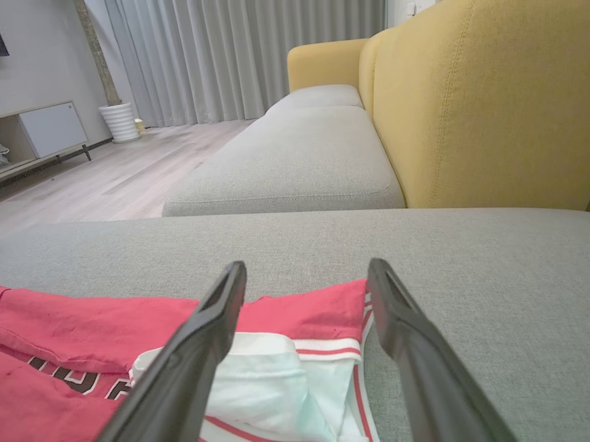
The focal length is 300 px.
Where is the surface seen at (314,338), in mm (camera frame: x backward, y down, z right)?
(-212, 85, 14)

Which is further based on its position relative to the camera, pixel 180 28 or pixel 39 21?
pixel 180 28

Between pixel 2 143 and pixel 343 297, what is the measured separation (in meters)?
3.008

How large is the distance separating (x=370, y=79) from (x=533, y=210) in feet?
4.247

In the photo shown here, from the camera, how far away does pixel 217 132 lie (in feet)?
10.757

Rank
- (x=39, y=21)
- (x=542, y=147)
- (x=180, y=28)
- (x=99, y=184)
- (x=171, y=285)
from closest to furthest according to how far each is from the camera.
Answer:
(x=171, y=285) → (x=542, y=147) → (x=99, y=184) → (x=39, y=21) → (x=180, y=28)

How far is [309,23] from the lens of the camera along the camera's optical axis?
3344 millimetres

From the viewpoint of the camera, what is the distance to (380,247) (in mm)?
351

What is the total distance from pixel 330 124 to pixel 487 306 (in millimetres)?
950

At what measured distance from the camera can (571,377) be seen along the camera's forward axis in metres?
0.190

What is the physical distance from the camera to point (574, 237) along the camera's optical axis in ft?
1.137

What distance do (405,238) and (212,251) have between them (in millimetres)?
240

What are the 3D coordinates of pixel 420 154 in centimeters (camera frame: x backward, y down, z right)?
(-58.5, -12.7, 24.0)

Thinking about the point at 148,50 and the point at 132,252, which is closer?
the point at 132,252

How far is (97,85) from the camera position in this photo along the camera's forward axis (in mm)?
3240

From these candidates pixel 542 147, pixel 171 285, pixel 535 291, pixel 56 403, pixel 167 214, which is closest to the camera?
pixel 56 403

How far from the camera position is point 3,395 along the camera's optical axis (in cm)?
21.0

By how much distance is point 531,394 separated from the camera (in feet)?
0.606

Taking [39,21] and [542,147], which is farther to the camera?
[39,21]

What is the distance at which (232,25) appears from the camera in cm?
341.8

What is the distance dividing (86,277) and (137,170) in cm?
216.8

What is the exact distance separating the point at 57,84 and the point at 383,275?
3.679 meters

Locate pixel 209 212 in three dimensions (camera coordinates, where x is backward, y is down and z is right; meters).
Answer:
(-0.680, -0.019, -0.188)
